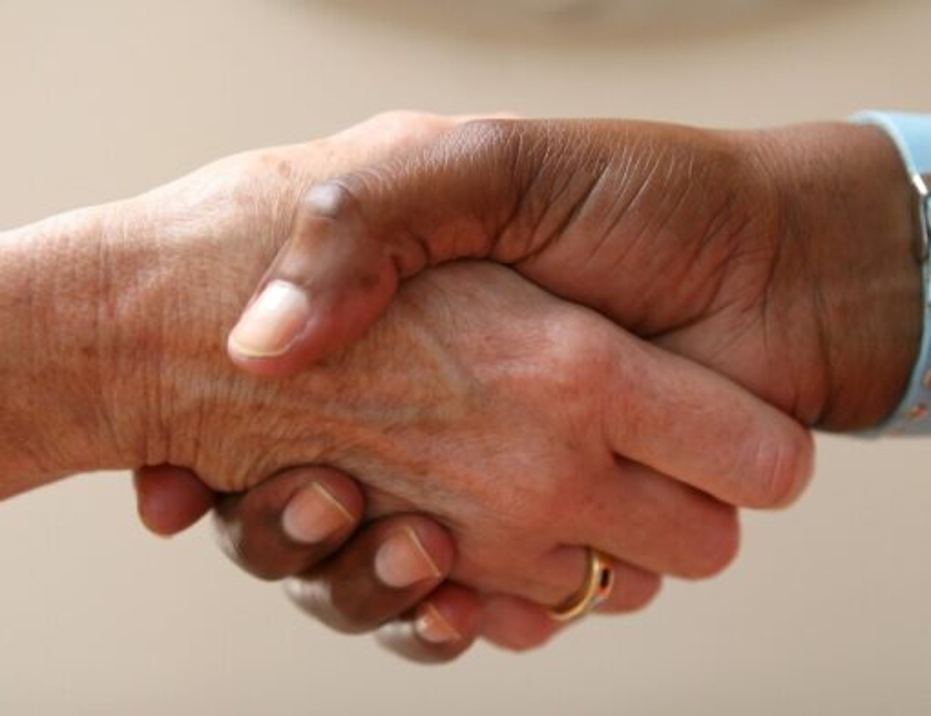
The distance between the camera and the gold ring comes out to 39.2cm.
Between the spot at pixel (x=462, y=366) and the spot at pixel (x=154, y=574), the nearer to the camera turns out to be the spot at pixel (x=462, y=366).
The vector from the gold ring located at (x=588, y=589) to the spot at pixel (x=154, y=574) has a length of 16.7cm.
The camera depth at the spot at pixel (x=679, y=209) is 34.8cm.
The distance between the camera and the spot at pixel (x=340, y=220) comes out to 32.8cm.
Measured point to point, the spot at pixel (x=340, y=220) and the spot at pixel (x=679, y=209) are 7.0cm apart.
